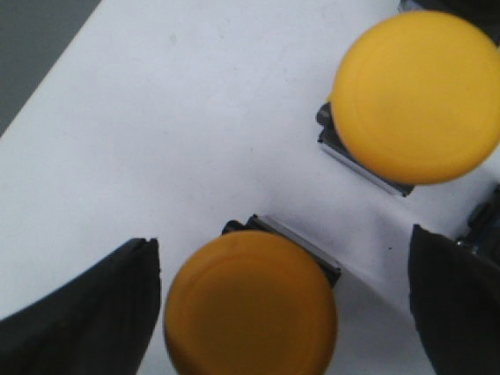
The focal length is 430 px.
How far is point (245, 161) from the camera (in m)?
0.17
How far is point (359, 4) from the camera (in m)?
0.17
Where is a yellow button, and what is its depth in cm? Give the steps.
Location: (421, 96)
Endpoints: (358, 161), (485, 35)
Apparent span = sqrt((485 - 358)^2 + (161 - 35)^2) = 179 px
Actual span ≈ 3.8 cm
Depth = focal length * actual span / apparent span = 430 * 3.8 / 179 = 9.1 cm
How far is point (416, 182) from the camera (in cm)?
9.5
